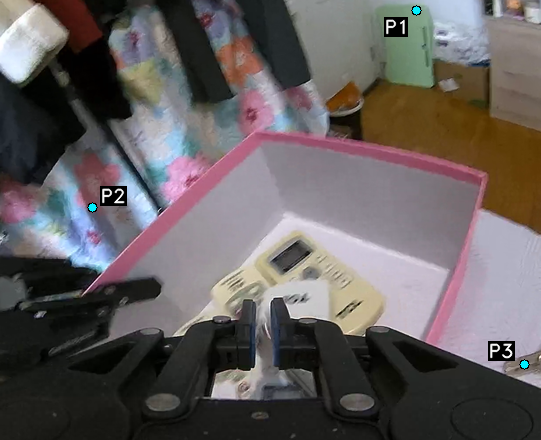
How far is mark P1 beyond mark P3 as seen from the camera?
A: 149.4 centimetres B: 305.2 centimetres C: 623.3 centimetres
A
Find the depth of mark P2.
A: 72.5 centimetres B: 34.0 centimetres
A
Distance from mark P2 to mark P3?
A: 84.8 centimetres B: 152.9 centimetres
A
